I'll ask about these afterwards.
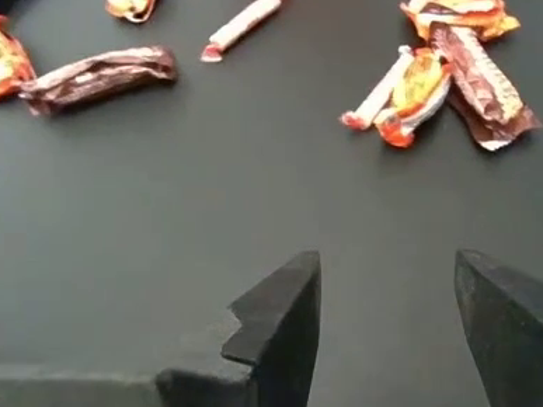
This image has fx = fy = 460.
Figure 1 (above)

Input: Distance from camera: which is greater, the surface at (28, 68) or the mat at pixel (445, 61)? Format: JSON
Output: {"value": "surface at (28, 68)"}
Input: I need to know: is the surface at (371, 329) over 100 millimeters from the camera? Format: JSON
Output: {"value": true}
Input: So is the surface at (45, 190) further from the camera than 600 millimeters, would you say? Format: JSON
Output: {"value": false}
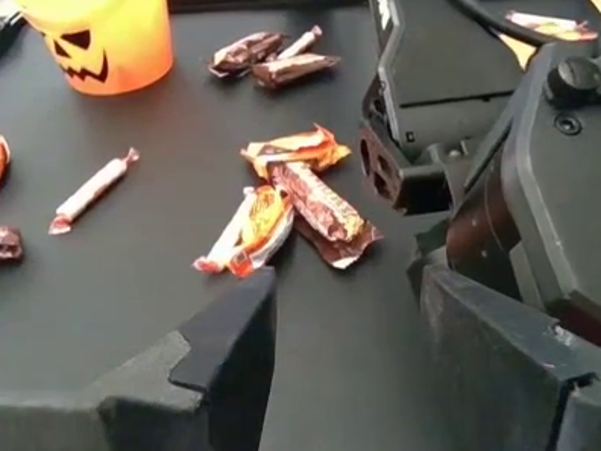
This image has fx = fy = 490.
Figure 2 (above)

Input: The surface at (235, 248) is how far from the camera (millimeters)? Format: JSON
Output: {"value_mm": 296}
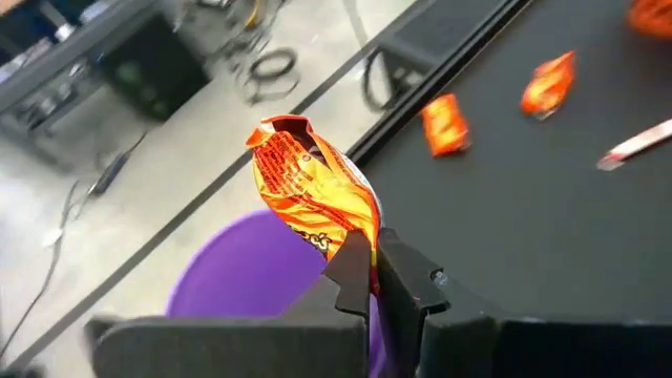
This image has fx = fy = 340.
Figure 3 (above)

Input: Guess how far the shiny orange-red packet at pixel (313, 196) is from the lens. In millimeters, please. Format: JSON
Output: {"value_mm": 111}
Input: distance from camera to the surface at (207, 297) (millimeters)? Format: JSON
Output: {"value_mm": 250}
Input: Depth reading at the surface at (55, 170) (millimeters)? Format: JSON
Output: {"value_mm": 2326}
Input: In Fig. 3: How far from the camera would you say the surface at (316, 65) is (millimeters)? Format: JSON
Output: {"value_mm": 2027}
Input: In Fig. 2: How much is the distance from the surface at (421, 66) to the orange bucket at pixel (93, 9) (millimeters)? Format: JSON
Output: {"value_mm": 336}
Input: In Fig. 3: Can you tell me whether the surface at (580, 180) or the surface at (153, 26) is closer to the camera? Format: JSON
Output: {"value": "surface at (580, 180)"}
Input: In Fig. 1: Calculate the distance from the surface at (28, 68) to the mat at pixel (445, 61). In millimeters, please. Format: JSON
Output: {"value_mm": 295}
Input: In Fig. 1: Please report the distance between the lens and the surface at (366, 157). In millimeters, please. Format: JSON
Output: {"value_mm": 273}
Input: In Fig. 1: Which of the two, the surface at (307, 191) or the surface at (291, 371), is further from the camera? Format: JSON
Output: {"value": "surface at (307, 191)"}
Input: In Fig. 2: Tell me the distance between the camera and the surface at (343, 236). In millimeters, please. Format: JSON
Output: {"value_mm": 309}
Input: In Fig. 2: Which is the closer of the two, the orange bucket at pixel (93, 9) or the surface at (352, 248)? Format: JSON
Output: {"value": "surface at (352, 248)"}
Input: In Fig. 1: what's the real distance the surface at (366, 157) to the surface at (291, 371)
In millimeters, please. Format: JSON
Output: {"value_mm": 211}
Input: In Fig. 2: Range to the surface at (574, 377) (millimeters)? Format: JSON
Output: {"value_mm": 61}
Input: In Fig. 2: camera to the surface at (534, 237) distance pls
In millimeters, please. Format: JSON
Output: {"value_mm": 111}
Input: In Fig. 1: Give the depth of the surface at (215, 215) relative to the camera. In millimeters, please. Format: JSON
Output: {"value_mm": 272}
